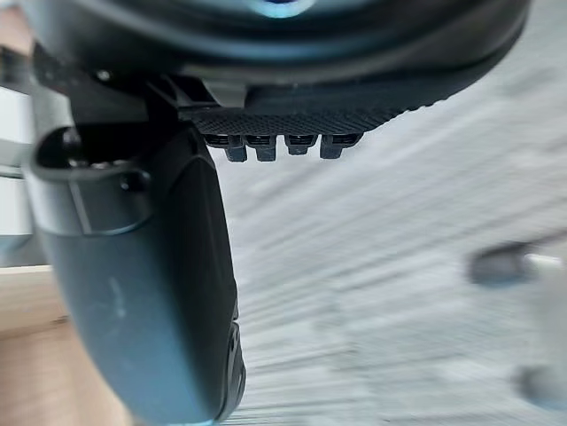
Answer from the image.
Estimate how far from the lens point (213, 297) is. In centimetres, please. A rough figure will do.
7 cm

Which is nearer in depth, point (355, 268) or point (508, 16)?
point (508, 16)

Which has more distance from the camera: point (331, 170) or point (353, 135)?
point (331, 170)

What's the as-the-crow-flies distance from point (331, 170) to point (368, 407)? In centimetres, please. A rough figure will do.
54 cm

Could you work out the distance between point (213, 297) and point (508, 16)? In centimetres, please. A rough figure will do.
8 cm

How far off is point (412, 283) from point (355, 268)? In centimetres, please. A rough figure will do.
12 cm

